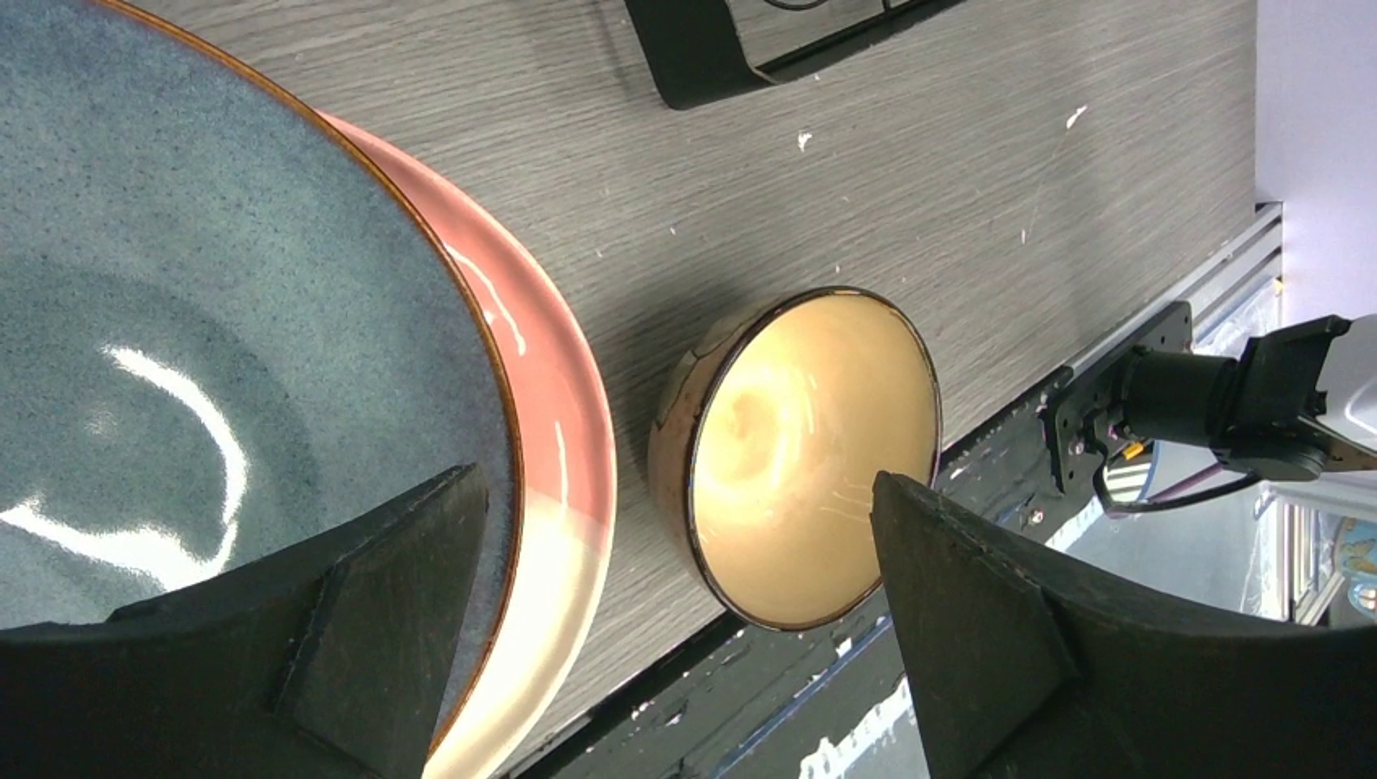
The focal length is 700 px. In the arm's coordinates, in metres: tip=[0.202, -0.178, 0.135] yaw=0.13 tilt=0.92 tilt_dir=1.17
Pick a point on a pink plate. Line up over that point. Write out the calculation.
Pink plate: pixel (543, 348)
Going straight down, the gripper lands at: (547, 431)
Gap right in the image ~ -0.001 m
Gap up in the image ~ 0.024 m
Image right, in the arm's axes = (cos(yaw), sin(yaw)) = (cos(0.13), sin(0.13)) = (0.992, 0.130)
Image up, in the arm's axes = (-sin(yaw), cos(yaw)) = (-0.130, 0.992)
Move = gap right * image right + gap up * image up = -0.001 * (0.992, 0.130) + 0.024 * (-0.130, 0.992) = (-0.004, 0.024) m
New position = tip + move = (0.202, -0.178) + (-0.004, 0.024) = (0.198, -0.154) m
Distance to move = sqrt((-0.004)**2 + 0.024**2) = 0.024 m
Lined up already (within 0.02 m)? 0.024 >= 0.02, so no
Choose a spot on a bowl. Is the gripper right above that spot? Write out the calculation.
Bowl: pixel (801, 406)
Going straight down, the gripper lands at: (547, 431)
Gap right in the image ~ 0.136 m
Gap up in the image ~ -0.008 m, after correcting for the viewing angle (in raw pixels, the point is above the landing spot)
Image right, in the arm's axes = (cos(yaw), sin(yaw)) = (cos(0.13), sin(0.13)) = (0.992, 0.130)
Image up, in the arm's axes = (-sin(yaw), cos(yaw)) = (-0.130, 0.992)
Move = gap right * image right + gap up * image up = 0.136 * (0.992, 0.130) + (-0.008) * (-0.130, 0.992) = (0.136, 0.010) m
New position = tip + move = (0.202, -0.178) + (0.136, 0.010) = (0.338, -0.168) m
Distance to move = sqrt(0.136**2 + 0.010**2) = 0.136 m
Lined up (within 0.02 m)? 0.136 >= 0.02, so no
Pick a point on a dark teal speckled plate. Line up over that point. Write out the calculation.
Dark teal speckled plate: pixel (250, 369)
Going straight down, the gripper lands at: (547, 431)
Gap right in the image ~ -0.073 m
Gap up in the image ~ 0.022 m
Image right, in the arm's axes = (cos(yaw), sin(yaw)) = (cos(0.13), sin(0.13)) = (0.992, 0.130)
Image up, in the arm's axes = (-sin(yaw), cos(yaw)) = (-0.130, 0.992)
Move = gap right * image right + gap up * image up = -0.073 * (0.992, 0.130) + 0.022 * (-0.130, 0.992) = (-0.075, 0.012) m
New position = tip + move = (0.202, -0.178) + (-0.075, 0.012) = (0.127, -0.166) m
Distance to move = sqrt((-0.075)**2 + 0.012**2) = 0.076 m
Lined up already (within 0.02 m)? 0.076 >= 0.02, so no
